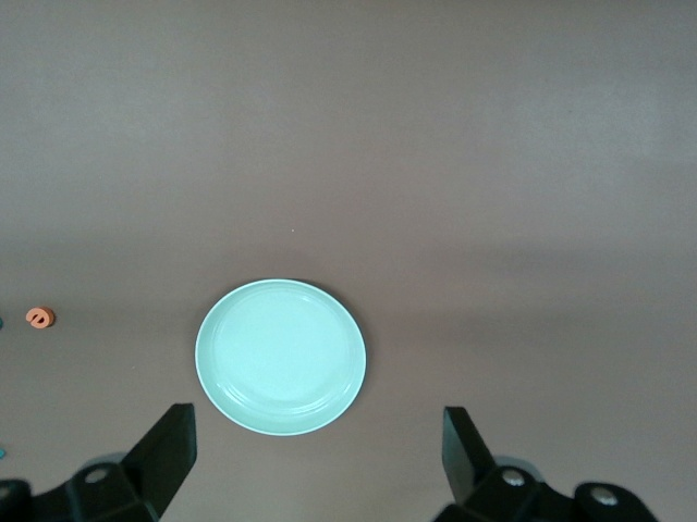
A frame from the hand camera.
Input: What's the minimum gripper opening that fits around the round mid-blue plate (centimetres)? Digits only.
Output: 19.8
Input: Depth reading at the round mid-blue plate (centimetres)? Digits only.
Output: 50.6
